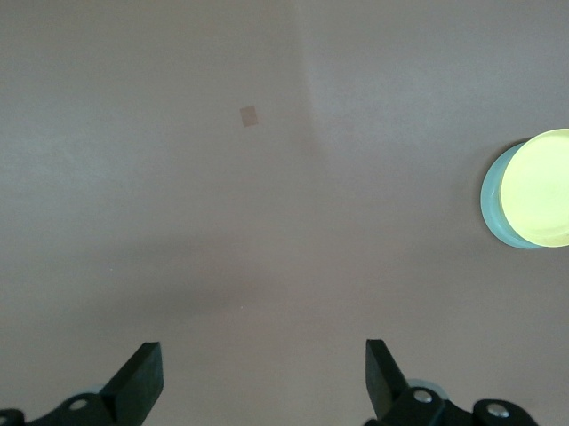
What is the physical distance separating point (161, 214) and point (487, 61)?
578 mm

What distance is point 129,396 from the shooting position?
11.9 cm

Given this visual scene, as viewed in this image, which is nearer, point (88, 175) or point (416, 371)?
point (88, 175)

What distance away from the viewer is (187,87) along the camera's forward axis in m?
0.540

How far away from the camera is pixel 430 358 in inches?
24.00

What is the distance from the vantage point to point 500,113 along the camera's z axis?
55.1 cm

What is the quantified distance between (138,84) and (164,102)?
0.048 m

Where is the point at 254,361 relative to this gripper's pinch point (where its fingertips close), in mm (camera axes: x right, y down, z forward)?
(-47, 194, 443)

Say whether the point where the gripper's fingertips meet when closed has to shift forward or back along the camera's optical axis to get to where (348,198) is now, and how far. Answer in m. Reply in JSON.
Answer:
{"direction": "forward", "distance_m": 0.404}

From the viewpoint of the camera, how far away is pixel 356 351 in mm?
607

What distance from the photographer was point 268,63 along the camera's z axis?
536 mm

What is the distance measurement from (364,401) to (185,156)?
53.3 cm

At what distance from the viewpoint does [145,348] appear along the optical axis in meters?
0.143

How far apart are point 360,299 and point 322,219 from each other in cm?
15.5

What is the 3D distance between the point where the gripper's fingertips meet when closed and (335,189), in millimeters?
425

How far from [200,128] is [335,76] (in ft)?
0.751

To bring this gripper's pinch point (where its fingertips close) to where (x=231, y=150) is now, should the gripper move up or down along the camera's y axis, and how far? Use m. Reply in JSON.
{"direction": "up", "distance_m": 0.169}

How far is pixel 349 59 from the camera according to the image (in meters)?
0.537

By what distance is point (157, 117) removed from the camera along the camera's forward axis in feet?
1.792

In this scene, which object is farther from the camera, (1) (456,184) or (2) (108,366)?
(2) (108,366)

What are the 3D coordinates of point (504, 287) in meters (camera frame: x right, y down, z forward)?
(0.378, 0.122, 0.594)

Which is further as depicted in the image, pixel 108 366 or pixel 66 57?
pixel 108 366

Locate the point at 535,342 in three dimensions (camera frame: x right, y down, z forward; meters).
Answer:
(0.442, 0.224, 0.608)

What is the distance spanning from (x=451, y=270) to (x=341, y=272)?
0.189 m

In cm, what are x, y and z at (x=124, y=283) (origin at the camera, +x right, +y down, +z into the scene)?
(-27.7, 11.4, 58.5)
